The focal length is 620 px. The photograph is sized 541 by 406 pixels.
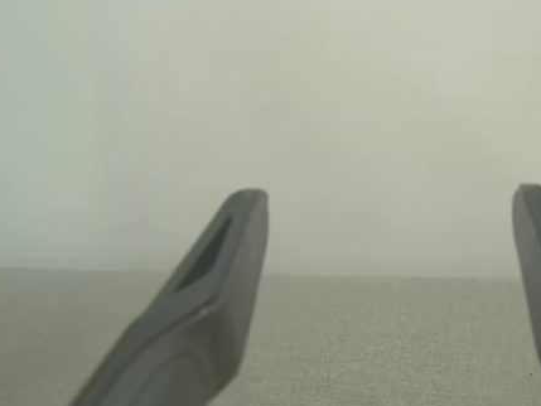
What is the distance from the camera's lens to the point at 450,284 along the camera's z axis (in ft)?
1.464

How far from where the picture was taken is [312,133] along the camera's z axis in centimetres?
61.2

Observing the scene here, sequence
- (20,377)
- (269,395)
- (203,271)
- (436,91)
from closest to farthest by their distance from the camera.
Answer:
(203,271)
(269,395)
(20,377)
(436,91)

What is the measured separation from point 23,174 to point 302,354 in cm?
47.6

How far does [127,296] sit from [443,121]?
30.7 centimetres

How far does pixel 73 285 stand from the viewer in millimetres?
536

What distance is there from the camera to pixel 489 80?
53.4cm

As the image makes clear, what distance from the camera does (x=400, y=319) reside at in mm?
408

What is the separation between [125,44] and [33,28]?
100 millimetres

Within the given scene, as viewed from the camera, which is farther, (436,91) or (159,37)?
(159,37)

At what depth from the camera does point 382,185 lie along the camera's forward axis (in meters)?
0.605

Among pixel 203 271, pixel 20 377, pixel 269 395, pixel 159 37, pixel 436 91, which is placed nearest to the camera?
pixel 203 271

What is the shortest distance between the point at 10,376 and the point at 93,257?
1.148 ft

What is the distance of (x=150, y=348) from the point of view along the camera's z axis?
0.272 feet

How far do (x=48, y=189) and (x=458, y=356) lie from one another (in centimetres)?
53.1

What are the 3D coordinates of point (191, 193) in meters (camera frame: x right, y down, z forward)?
(-0.079, -0.011, 0.683)

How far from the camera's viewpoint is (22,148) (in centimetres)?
73.7

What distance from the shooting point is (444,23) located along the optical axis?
0.533 m

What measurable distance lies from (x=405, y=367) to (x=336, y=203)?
290mm

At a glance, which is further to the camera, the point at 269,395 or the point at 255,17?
the point at 255,17

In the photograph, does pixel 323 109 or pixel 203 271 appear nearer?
pixel 203 271

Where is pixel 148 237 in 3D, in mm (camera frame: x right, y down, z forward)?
(-127, 37, 721)

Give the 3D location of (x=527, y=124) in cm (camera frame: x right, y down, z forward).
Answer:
(23.4, -7.3, 53.4)
